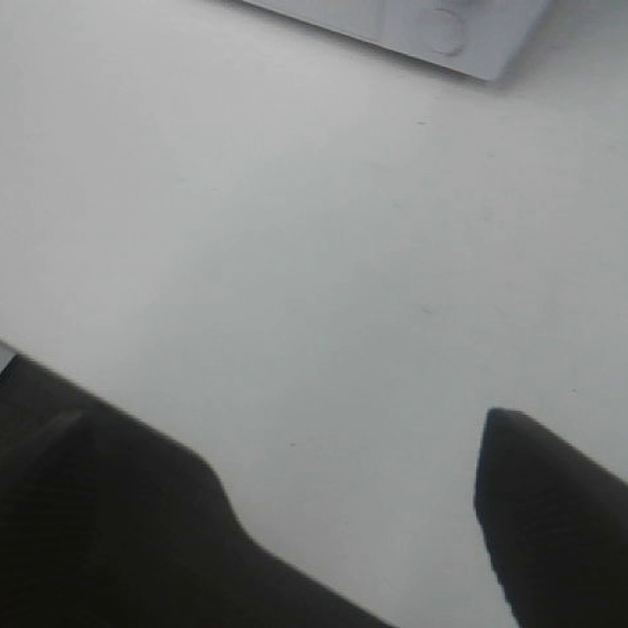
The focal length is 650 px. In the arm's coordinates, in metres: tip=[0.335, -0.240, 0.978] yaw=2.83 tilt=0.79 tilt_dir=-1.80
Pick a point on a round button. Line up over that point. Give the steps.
Round button: at (444, 25)
Going straight down, the gripper lands at: (312, 540)
Offset right in the picture ≈ 0.100 m
Offset up in the picture ≈ 0.333 m
Picture right, in the arm's axes = (cos(yaw), sin(yaw)) = (cos(2.83), sin(2.83)) = (-0.952, 0.307)
Picture up, in the arm's axes = (-sin(yaw), cos(yaw)) = (-0.307, -0.952)
Move = offset right × picture right + offset up × picture up = 0.100 × (-0.952, 0.307) + 0.333 × (-0.307, -0.952) = (-0.197, -0.286) m
New position = tip + move = (0.335, -0.240) + (-0.197, -0.286) = (0.138, -0.526) m
Distance to move = √((-0.197)² + (-0.286)²) = 0.347 m
Lined up before the move (within 0.02 m)? 0.347 ≥ 0.02, so no
